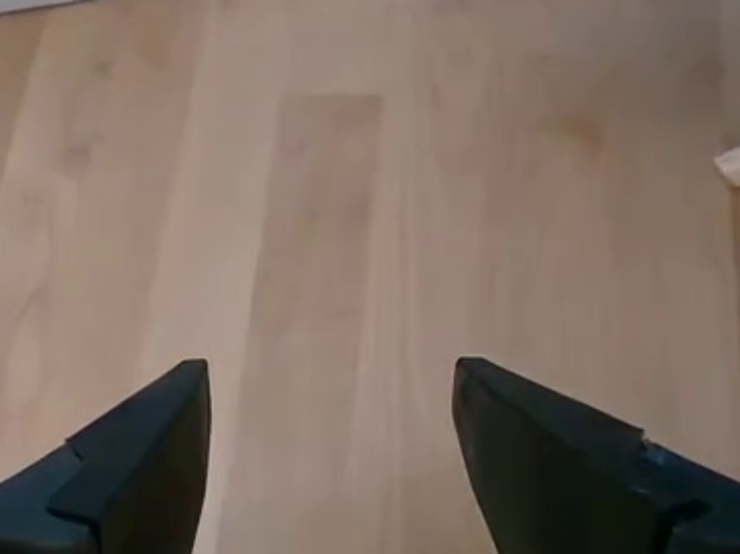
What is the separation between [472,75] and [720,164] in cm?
10.6

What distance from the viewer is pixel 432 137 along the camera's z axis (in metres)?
0.298

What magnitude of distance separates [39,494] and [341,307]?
8.54 inches

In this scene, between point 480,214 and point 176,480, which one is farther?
point 480,214

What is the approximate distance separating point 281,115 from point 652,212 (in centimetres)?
16.4

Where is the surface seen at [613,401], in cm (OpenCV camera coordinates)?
(8.9, 4.7, 25.7)

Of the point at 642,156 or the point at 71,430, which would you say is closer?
the point at 71,430

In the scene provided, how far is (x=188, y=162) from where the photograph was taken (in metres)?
0.302

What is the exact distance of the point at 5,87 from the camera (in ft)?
1.067

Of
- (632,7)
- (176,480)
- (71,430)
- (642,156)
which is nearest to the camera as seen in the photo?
(176,480)

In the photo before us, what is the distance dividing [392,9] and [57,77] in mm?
175

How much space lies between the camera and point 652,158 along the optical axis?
288 millimetres

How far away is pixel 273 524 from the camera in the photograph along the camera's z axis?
0.813ft

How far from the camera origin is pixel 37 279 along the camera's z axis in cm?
28.7

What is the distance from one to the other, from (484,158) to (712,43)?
0.109m

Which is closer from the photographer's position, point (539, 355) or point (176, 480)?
point (176, 480)

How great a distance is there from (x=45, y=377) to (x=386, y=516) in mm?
158

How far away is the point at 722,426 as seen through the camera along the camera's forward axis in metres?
0.252

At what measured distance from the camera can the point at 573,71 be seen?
304 mm

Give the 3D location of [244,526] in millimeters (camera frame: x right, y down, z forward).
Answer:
(-49, 97, 248)

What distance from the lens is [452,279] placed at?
0.276 meters

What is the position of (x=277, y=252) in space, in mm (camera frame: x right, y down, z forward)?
(-41, -11, 284)

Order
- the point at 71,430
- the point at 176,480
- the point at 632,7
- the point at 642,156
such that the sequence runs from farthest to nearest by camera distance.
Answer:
the point at 632,7
the point at 642,156
the point at 71,430
the point at 176,480
